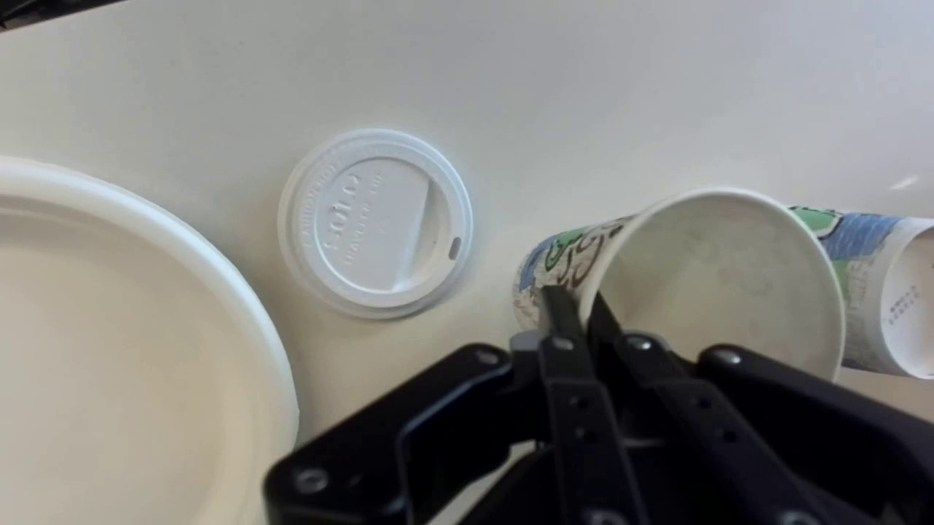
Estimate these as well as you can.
width of the white lid at (374,206) in scene (inches) = 3.5
